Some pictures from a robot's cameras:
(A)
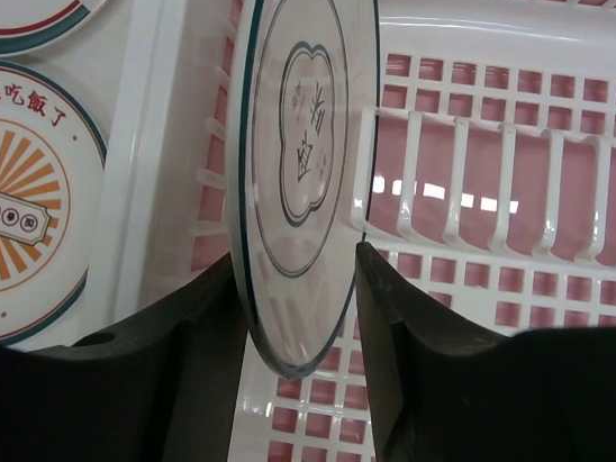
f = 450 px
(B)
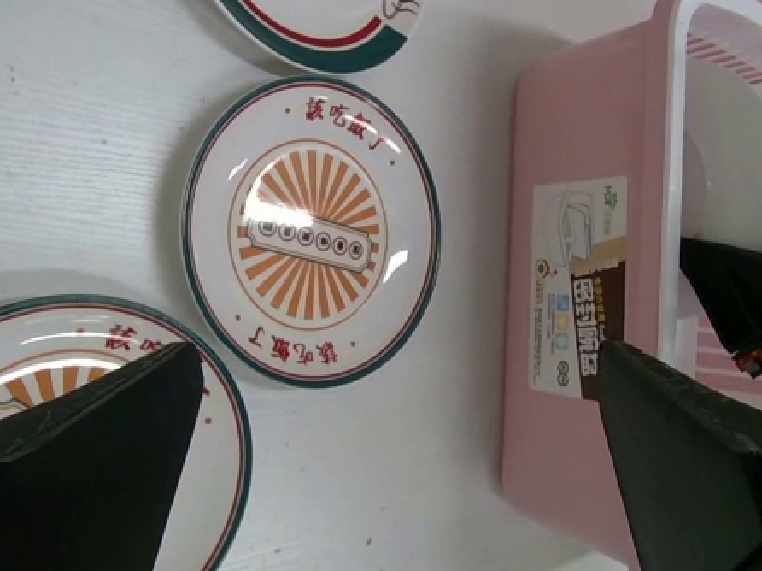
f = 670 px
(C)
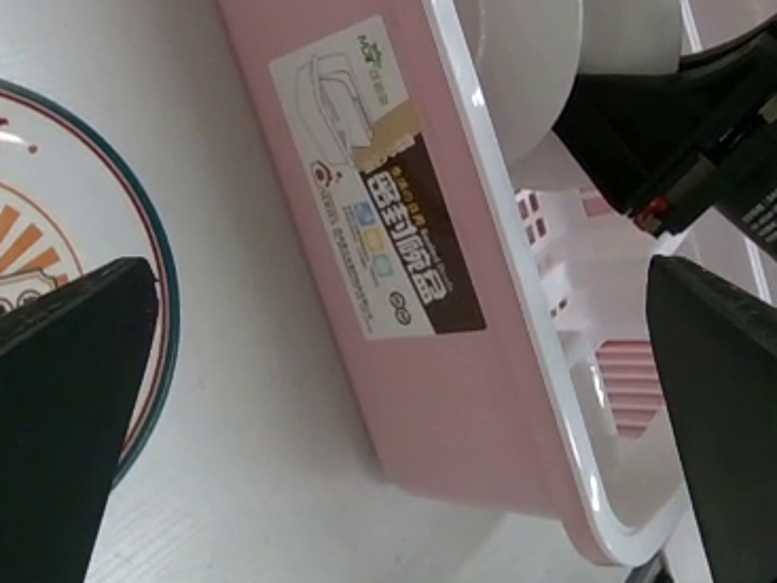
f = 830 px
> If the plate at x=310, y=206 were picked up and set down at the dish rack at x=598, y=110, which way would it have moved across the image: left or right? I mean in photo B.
Right.
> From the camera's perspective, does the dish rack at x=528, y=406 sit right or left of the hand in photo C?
Right.
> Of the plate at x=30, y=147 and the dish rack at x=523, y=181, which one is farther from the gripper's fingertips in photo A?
The plate.
